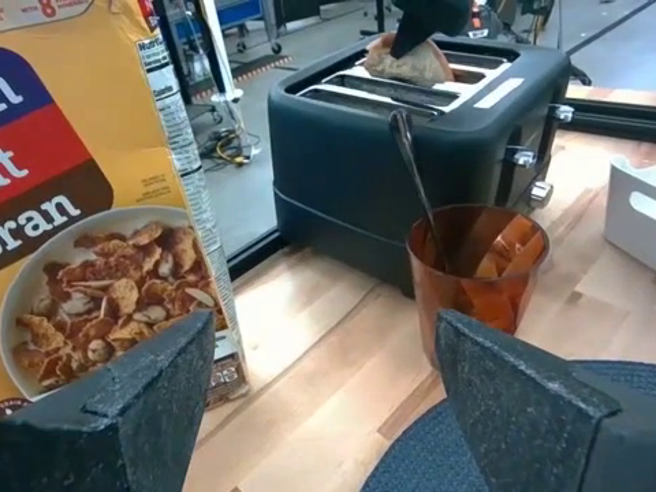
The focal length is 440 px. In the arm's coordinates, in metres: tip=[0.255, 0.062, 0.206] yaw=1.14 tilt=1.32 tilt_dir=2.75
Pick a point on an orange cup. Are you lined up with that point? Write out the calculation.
Orange cup: at (476, 260)
Spot straight below the gripper: below the picture
Gap right in the picture ~ 0.123 m
Gap up in the picture ~ 0.205 m
Picture right, in the arm's axes = (cos(yaw), sin(yaw)) = (cos(1.14), sin(1.14)) = (0.418, 0.909)
Picture up, in the arm's axes = (-sin(yaw), cos(yaw)) = (-0.909, 0.418)
Move = gap right * picture right + gap up * picture up = 0.123 * (0.418, 0.909) + 0.205 * (-0.909, 0.418) = (-0.135, 0.197) m
New position = tip + move = (0.255, 0.062) + (-0.135, 0.197) = (0.120, 0.259) m
Length of the move = sqrt((-0.135)**2 + 0.197**2) = 0.239 m
Lined up (within 0.02 m)? 0.239 >= 0.02, so no
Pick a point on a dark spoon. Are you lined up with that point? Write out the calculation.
Dark spoon: at (416, 172)
Spot straight below the gripper: below the picture
Gap right in the picture ~ 0.077 m
Gap up in the picture ~ 0.221 m
Picture right, in the arm's axes = (cos(yaw), sin(yaw)) = (cos(1.14), sin(1.14)) = (0.418, 0.909)
Picture up, in the arm's axes = (-sin(yaw), cos(yaw)) = (-0.909, 0.418)
Move = gap right * picture right + gap up * picture up = 0.077 * (0.418, 0.909) + 0.221 * (-0.909, 0.418) = (-0.169, 0.162) m
New position = tip + move = (0.255, 0.062) + (-0.169, 0.162) = (0.086, 0.224) m
Length of the move = sqrt((-0.169)**2 + 0.162**2) = 0.234 m
Lined up (within 0.02 m)? 0.234 >= 0.02, so no
